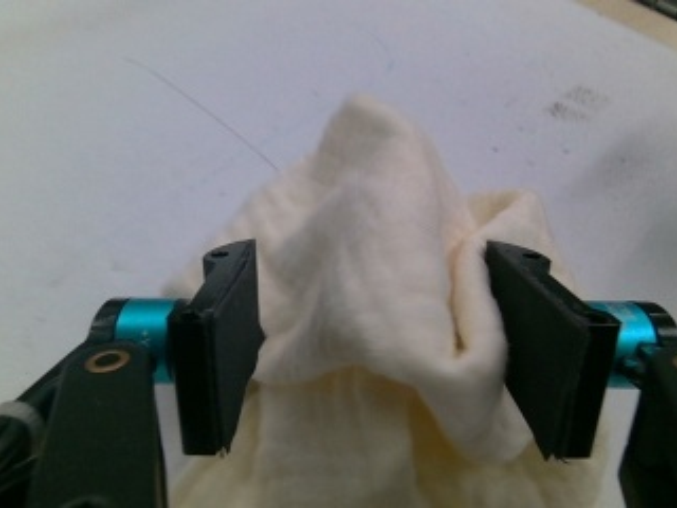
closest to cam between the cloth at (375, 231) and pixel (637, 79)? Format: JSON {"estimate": "cloth at (375, 231)"}
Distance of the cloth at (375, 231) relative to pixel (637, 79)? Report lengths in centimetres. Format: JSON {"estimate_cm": 33.1}
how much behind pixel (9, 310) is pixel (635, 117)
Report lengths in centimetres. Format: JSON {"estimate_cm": 14.4}
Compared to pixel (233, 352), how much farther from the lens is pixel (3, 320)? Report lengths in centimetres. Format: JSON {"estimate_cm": 6.9}
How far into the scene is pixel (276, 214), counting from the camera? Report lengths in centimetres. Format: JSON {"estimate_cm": 16.7}
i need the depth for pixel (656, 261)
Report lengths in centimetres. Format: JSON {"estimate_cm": 21.8}
